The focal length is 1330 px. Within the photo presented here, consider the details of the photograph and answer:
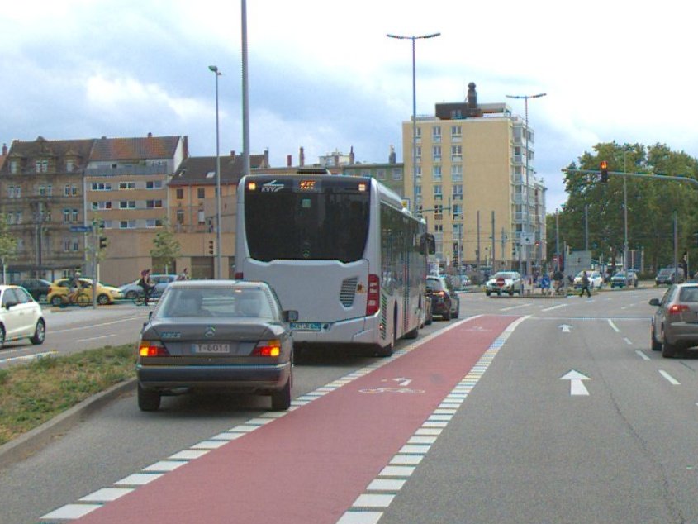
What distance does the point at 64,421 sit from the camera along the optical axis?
1342 cm

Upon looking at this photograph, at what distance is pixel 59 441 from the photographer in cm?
1270

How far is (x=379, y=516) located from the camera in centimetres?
865

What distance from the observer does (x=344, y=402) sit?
1653cm

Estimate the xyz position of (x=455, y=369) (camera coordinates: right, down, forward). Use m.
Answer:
(1.79, 1.75, 22.59)

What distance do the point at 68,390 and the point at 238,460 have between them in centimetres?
662

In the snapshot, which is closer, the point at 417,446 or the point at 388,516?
the point at 388,516

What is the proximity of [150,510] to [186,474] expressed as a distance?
5.11ft

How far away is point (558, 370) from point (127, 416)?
921 centimetres

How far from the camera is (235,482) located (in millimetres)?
10106

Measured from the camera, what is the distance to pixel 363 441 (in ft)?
41.2

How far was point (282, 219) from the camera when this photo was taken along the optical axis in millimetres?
23348

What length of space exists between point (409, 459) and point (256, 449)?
1483 millimetres

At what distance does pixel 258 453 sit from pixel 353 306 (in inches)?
455

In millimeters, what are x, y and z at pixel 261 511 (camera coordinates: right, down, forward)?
(-563, 1547, 8841)

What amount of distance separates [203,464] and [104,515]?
7.46 ft

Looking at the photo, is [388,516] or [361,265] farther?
[361,265]

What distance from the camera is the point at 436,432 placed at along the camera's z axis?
13283mm

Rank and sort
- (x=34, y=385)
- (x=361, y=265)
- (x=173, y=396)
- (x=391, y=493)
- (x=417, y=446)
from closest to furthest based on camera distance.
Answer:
(x=391, y=493) < (x=417, y=446) < (x=173, y=396) < (x=34, y=385) < (x=361, y=265)

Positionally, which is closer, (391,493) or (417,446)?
(391,493)

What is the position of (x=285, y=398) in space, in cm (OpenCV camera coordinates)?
(-71, 148, 1535)

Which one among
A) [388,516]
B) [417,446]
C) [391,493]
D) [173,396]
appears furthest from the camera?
[173,396]

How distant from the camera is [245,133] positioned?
33434 millimetres
